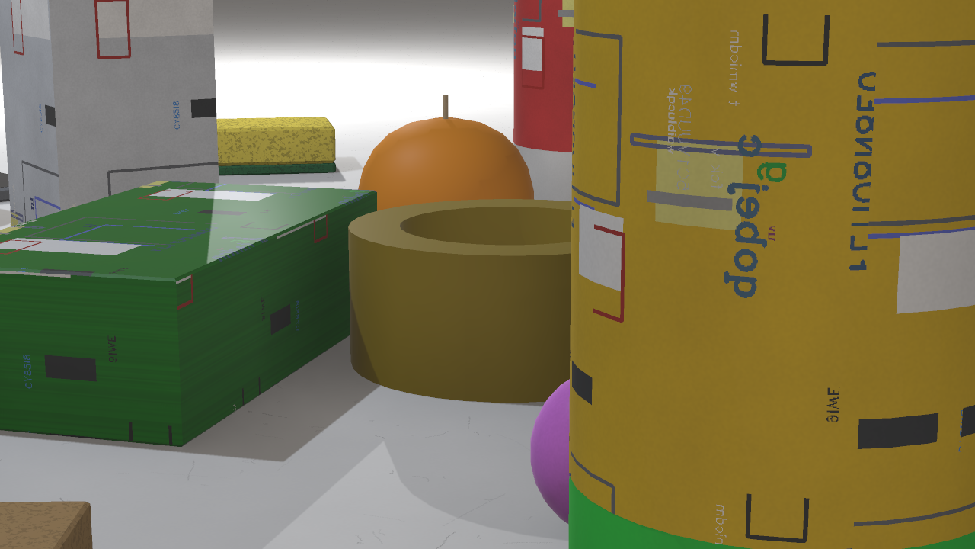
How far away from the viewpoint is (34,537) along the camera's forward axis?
32.6 centimetres

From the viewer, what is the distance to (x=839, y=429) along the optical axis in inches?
11.01

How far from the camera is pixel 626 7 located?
0.930 feet

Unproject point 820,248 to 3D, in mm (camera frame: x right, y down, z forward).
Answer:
(56, -4, 273)

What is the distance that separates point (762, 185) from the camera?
0.27 m

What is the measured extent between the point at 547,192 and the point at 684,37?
21.47 inches

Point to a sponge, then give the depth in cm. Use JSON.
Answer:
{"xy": [276, 146], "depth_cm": 100.7}

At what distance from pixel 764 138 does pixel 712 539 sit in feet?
0.24

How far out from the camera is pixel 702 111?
10.84 inches

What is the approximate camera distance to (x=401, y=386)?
1.738 feet

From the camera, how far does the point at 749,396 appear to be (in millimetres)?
281

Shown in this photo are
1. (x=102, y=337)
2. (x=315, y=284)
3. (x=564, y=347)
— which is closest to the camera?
(x=102, y=337)

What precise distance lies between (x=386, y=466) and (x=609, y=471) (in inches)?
6.36

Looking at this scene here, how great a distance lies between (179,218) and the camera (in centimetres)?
55.9

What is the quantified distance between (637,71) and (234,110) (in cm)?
113.1

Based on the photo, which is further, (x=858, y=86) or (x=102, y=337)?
(x=102, y=337)

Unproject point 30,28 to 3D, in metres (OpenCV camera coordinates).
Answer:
(-0.193, -0.104, 0.682)

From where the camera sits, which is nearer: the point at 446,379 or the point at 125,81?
the point at 446,379
